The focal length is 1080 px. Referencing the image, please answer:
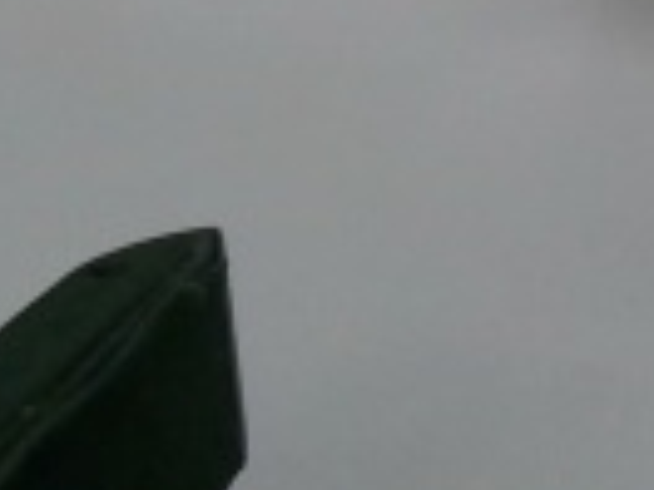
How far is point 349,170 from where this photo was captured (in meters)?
0.295

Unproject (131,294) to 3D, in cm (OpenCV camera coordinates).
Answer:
(-1.4, 0.4, 8.6)

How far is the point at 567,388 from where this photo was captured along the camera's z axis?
23.1 centimetres

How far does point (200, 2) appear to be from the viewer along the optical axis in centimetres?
36.7

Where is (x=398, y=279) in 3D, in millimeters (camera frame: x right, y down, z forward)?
(18, 8, 261)

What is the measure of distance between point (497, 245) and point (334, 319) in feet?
0.152

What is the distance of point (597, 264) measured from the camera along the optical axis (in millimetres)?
261

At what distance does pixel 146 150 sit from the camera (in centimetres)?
30.6

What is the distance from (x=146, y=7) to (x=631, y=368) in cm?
20.9

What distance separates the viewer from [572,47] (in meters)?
0.340

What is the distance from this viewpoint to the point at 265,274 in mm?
265

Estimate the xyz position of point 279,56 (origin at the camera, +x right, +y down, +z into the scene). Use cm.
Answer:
(-1.3, -5.8, 34.1)

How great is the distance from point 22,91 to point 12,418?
0.272 m

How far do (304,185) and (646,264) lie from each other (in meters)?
0.092

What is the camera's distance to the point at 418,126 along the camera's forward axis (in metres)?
0.309

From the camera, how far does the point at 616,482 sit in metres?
0.211
